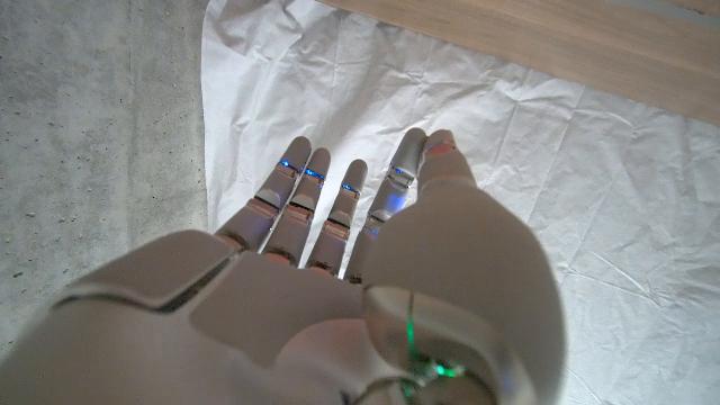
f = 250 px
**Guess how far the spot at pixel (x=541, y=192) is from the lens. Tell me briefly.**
548 mm or so.

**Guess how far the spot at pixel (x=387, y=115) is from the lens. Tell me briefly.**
557 mm or so.

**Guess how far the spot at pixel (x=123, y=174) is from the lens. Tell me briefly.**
522 mm or so.

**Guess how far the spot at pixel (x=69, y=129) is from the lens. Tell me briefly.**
412 mm or so.

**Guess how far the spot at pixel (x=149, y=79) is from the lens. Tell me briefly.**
507 mm or so.

